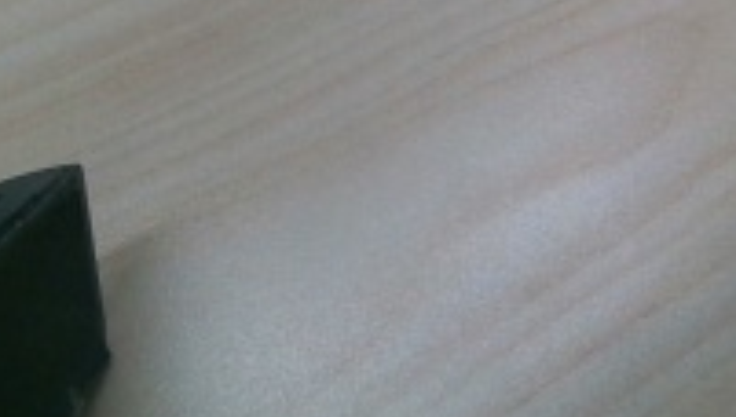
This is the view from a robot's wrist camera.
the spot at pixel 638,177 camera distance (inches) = 4.7
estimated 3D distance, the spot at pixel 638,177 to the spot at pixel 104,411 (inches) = 3.2
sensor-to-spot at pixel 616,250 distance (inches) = 4.5
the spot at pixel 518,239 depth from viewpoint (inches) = 4.6
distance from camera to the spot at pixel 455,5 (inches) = 5.2
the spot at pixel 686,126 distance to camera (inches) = 4.8
